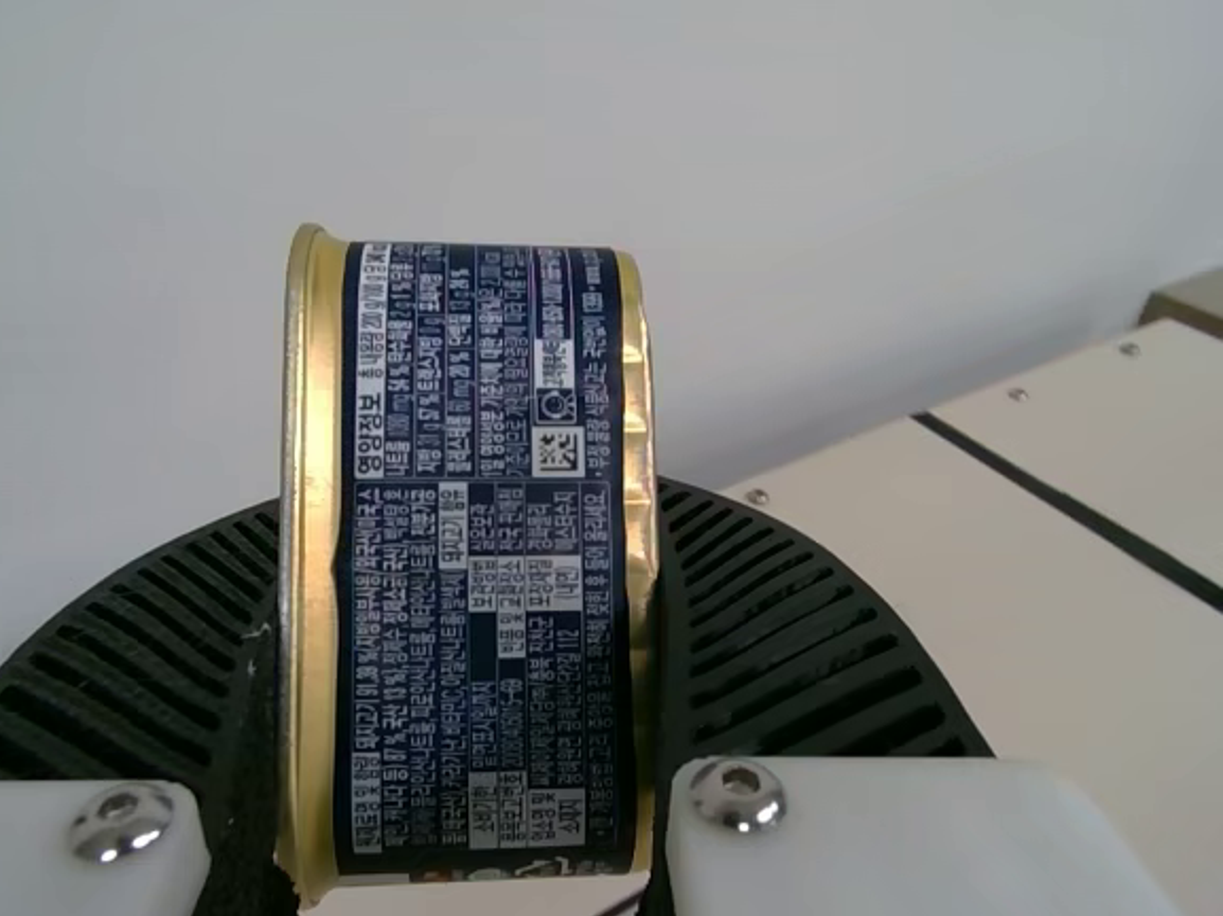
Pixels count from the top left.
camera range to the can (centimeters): 10.3
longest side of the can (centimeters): 8.0
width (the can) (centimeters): 4.6
